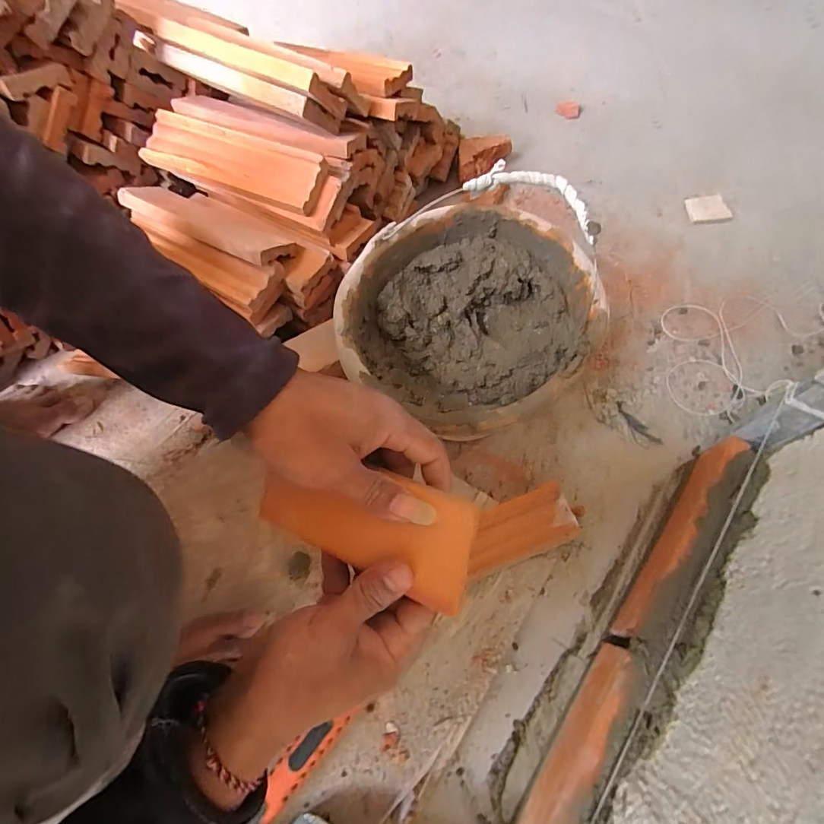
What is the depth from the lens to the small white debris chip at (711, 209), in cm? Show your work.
Edge pixels: (686, 213), (729, 207)
Physical span across the view ≈ 6.6 cm
Apparent span = sqrt((729 - 686)^2 + (213 - 207)^2) = 43 px
Focal length ≈ 430 px
Depth = focal length * physical span / apparent span = 430 * 6.6 / 43 = 66.0 cm
